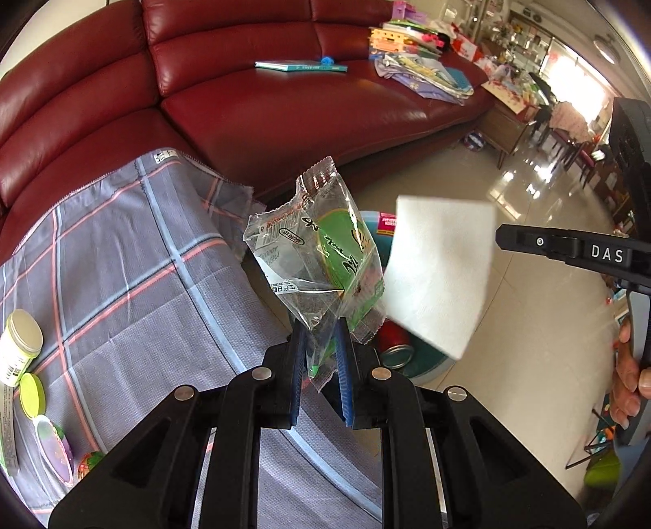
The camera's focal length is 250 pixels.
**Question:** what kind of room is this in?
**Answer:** It looks like a living room with a red leather sofa and a shiny tiled floor.

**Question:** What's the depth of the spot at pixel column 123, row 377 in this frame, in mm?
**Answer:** Roughly 144 mm.

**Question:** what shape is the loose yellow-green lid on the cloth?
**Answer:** round, like a disc

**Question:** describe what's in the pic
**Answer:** A black gripper holds a crumpled clear and green plastic wrapper above a bin, next to a plaid cloth-covered surface, with a red sofa behind.

